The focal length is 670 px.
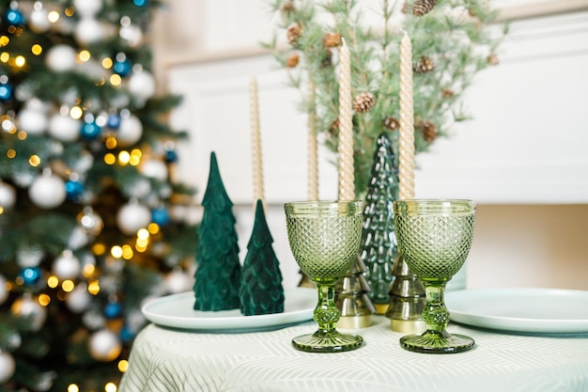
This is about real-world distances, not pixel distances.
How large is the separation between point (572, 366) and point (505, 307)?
28 centimetres

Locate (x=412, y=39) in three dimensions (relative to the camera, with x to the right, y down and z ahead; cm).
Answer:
(19, -25, 107)

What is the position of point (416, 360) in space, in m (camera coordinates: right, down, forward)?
(0.13, 0.18, 0.73)

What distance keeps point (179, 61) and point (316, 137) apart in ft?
4.80

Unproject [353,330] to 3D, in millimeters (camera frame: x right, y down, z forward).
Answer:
(84, 189, 936)

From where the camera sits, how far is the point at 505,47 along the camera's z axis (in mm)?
1805

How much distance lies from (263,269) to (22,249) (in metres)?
1.26

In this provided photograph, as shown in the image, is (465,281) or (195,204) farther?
(195,204)

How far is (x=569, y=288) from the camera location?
177 centimetres

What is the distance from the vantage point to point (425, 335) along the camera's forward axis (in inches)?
31.8

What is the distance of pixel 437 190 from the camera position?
1.92 meters

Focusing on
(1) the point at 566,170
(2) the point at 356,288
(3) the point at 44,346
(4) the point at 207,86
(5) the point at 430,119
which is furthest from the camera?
(4) the point at 207,86

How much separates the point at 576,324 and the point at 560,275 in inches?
41.9

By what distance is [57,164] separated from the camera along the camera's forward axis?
2.42 m

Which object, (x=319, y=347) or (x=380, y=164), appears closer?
(x=319, y=347)

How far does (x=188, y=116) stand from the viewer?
254cm

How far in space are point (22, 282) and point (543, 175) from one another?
1533 millimetres

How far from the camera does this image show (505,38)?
1.80 meters

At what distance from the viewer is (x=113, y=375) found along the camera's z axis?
2211mm

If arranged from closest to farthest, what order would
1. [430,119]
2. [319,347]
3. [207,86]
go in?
[319,347] < [430,119] < [207,86]

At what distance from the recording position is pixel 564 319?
34.7 inches

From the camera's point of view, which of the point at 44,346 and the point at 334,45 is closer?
the point at 334,45

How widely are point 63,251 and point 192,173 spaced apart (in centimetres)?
64
